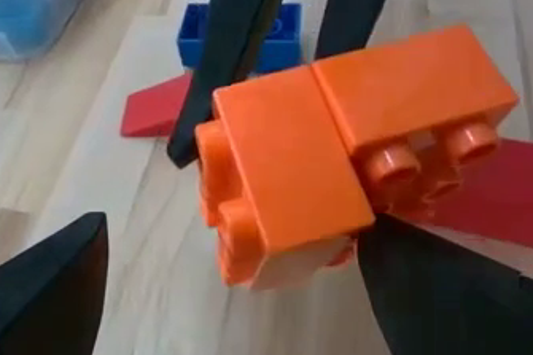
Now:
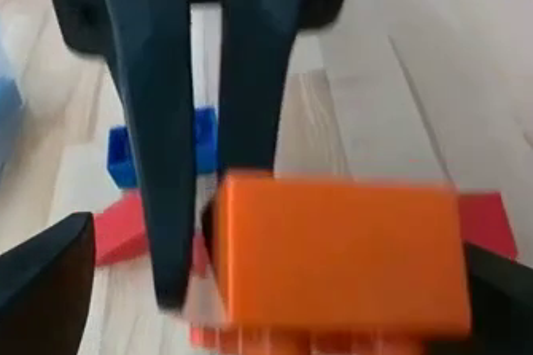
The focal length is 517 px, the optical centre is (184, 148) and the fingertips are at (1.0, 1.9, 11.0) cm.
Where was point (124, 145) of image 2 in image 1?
[199, 25]
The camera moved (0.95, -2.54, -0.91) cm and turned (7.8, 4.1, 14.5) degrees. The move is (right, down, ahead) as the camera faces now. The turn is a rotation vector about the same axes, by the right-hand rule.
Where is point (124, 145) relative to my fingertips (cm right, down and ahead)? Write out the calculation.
Match in image 1: (199, 25)
Lens distortion: small
Without the rotation = (199, 25) rotated by (-7.8, -4.1, -14.5) degrees = (140, 101)
Shift in y = 101 − 145 = -44 px
Pixels from centre = 101 − 148 = -47 px
Depth = (focal length × move down − pixels from centre × move ahead) ÷ shift = (517 × (-2.54) − (-47) × (-0.91)) ÷ (-44) = (-1313.18 − 42.77) ÷ (-44) = -1355.95 ÷ (-44) = 30.8 cm
Right of the camera = (x − centre x) × depth ÷ focal length = (124 − 184) × 30.8 ÷ 517 = -3.6 cm
Down from the camera = (y − centre y) × depth ÷ focal length = (145 − 148) × 30.8 ÷ 517 = -0.2 cm
Offset = (right, down, depth) − fingertips = (-3.6, -0.2, 30.8) − (1.0, 1.9, 11.0) = (-4.6, -2.1, 19.8) cm
Between the fingers? no
